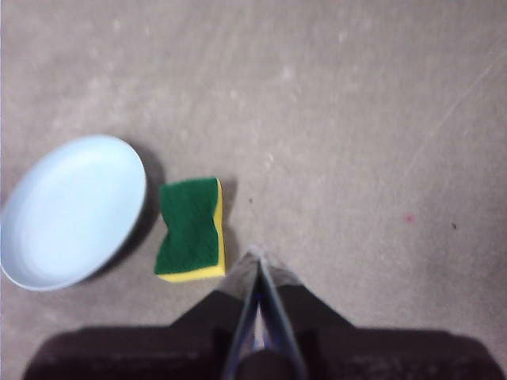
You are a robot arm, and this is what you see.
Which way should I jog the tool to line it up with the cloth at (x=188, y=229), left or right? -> Left, I think.
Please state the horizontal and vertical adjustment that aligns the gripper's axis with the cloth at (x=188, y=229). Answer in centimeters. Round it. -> You'd move 7 cm left and 9 cm down.
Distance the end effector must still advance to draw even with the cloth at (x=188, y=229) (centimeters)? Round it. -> 20 cm or so.
